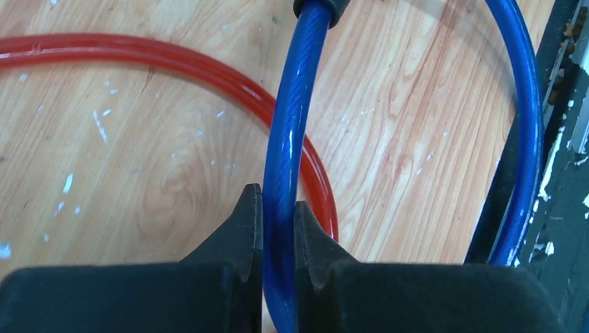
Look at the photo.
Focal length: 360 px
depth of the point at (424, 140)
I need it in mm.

About 207 mm from the camera.

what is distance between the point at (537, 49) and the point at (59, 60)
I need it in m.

Roughly 0.274 m in a straight line.

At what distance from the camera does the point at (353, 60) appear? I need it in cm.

I'd estimate 19.9 cm.

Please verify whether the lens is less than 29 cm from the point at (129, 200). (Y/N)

Y

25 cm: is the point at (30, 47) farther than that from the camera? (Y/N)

N

